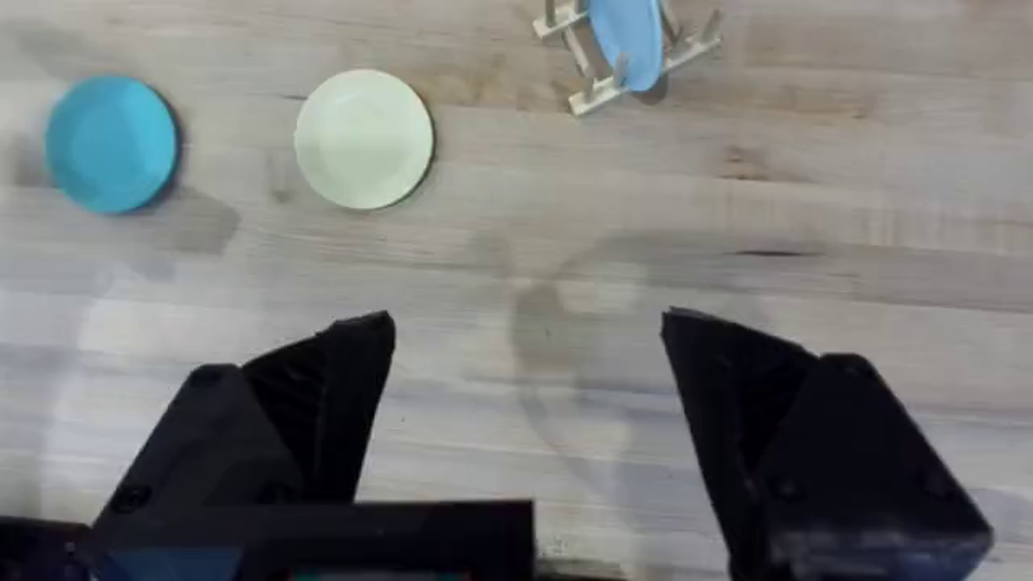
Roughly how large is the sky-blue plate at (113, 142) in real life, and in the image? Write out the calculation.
Physical span ≈ 11.4 cm
Opposite edges: (112, 76), (112, 212)
Apparent span = 212 − 76 = 136 px
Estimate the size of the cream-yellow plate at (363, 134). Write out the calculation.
Physical span ≈ 11.5 cm
Opposite edges: (364, 70), (364, 208)
Apparent span = 208 − 70 = 138 px
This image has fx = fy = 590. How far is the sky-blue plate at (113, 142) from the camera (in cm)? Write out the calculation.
Depth = focal length × physical span ÷ apparent span = 590 × 11.4 ÷ 136 = 49.5 cm
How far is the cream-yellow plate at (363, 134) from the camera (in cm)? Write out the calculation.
Depth = focal length × physical span ÷ apparent span = 590 × 11.5 ÷ 138 = 49.2 cm
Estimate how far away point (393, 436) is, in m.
0.50
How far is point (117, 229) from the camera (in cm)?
50.6
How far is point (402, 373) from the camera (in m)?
0.49
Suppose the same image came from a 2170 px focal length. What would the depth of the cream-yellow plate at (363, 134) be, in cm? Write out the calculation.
Depth = focal length × physical span ÷ apparent span = 2170 × 11.5 ÷ 138 = 180.8 cm
